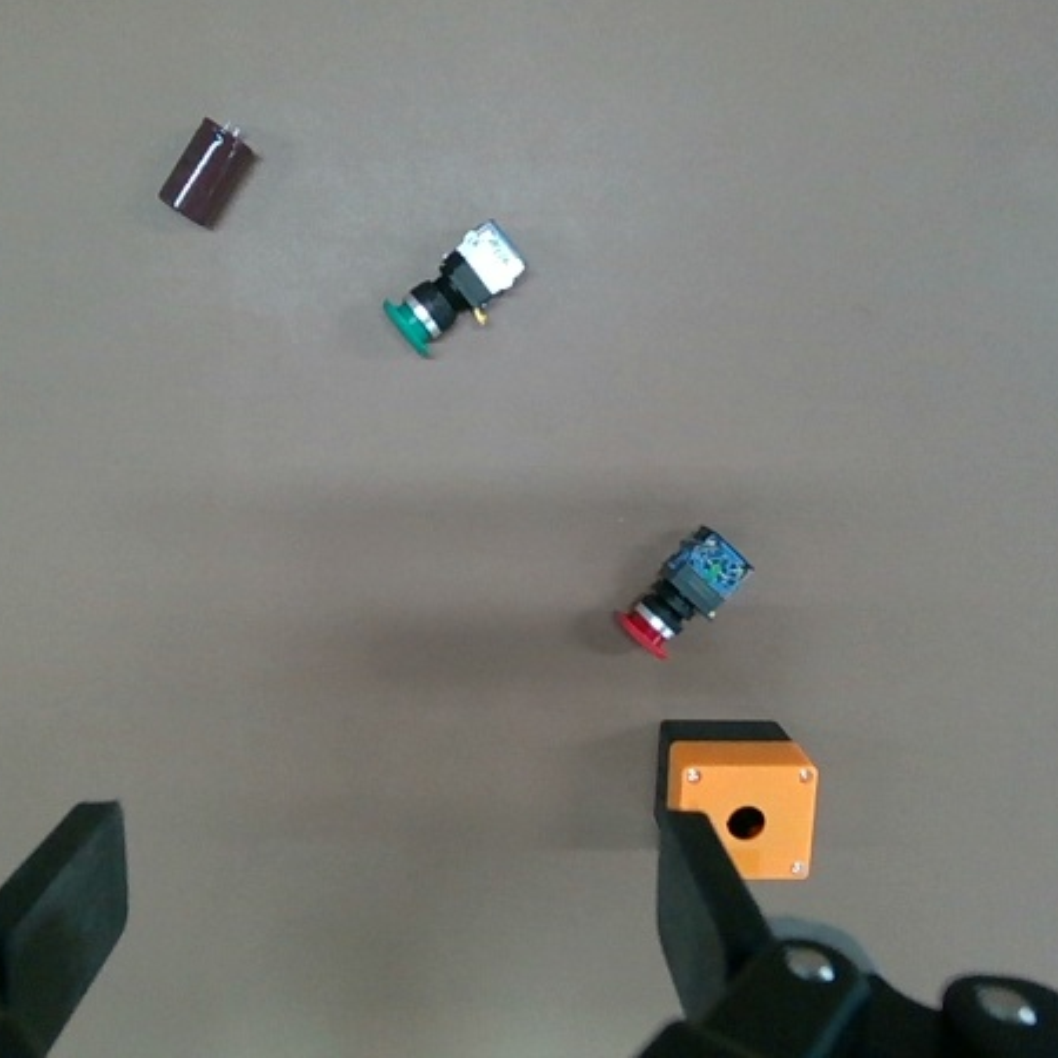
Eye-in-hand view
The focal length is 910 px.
Q1. What does the purple capacitor at 215,163 measure across, in mm? Format: JSON
A1. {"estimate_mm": 31}

Q2. how long is the purple capacitor at 215,163 actually, not in the image
In mm, please. Format: JSON
A2. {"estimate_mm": 53}

Q3. From this vantage point, how far off is the purple capacitor at 215,163, in mm? Format: JSON
A3. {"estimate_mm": 491}

